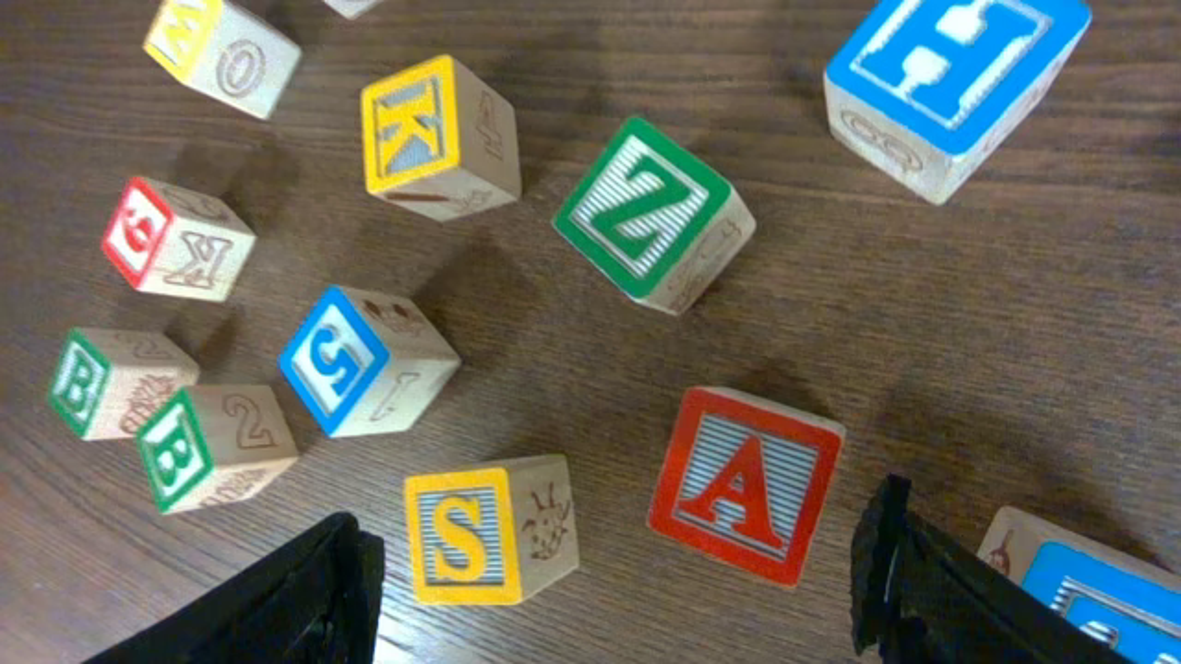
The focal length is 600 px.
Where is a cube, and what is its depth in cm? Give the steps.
Pixel: (489, 513)
Endpoints: (408, 544), (573, 524)
Size in the image = sqrt((573 - 408)^2 + (544 - 524)^2) = 166 px
True size ≈ 4.1 cm
Depth = focal length * true size / size in the image = 600 * 4.1 / 166 = 14.8 cm
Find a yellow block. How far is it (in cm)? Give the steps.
Pixel: (408, 102)
Endpoints: (406, 71), (413, 180)
Size in the image = sqrt((413 - 406)^2 + (180 - 71)^2) = 109 px
True size ≈ 3.0 cm
Depth = focal length * true size / size in the image = 600 * 3.0 / 109 = 16.5 cm
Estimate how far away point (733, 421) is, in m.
0.12
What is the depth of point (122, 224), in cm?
20.5
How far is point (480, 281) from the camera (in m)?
0.18
